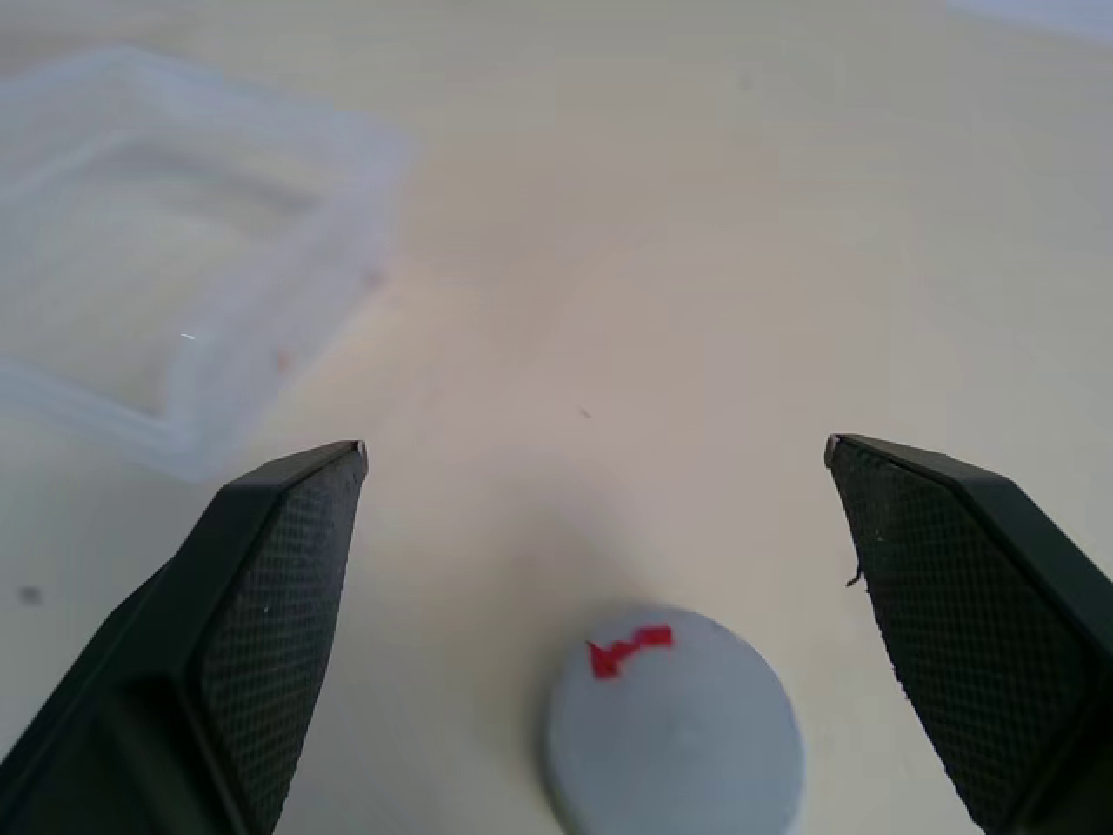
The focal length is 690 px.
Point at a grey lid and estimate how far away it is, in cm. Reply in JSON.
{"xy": [670, 722], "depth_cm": 13.6}
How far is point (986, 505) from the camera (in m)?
0.07
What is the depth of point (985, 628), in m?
0.07
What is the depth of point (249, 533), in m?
0.07
